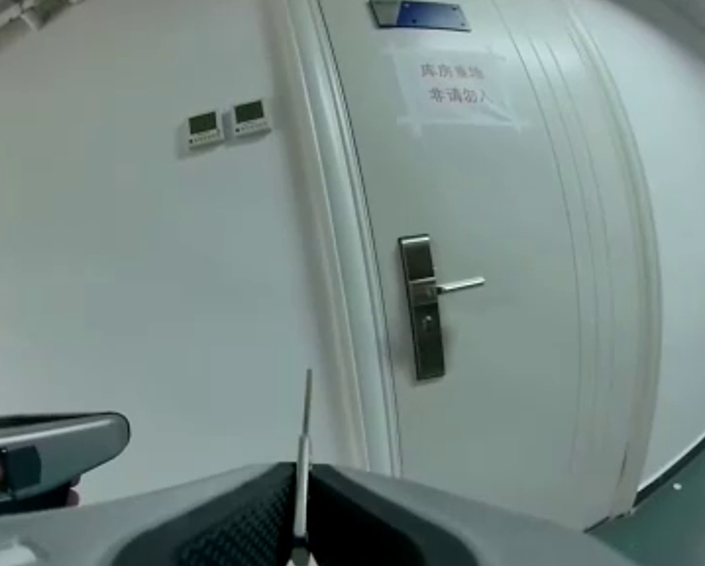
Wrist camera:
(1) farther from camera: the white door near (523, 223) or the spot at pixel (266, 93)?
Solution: white door near (523, 223)
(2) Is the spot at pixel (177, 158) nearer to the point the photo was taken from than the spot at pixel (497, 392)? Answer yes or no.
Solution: yes
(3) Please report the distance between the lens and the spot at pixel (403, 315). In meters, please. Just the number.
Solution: 0.672
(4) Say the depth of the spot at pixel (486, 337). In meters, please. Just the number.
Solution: 0.701
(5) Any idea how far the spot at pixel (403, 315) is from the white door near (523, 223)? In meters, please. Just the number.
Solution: 0.395
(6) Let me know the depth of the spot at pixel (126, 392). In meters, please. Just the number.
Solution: 0.557
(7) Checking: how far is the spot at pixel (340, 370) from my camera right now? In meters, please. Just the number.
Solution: 0.638
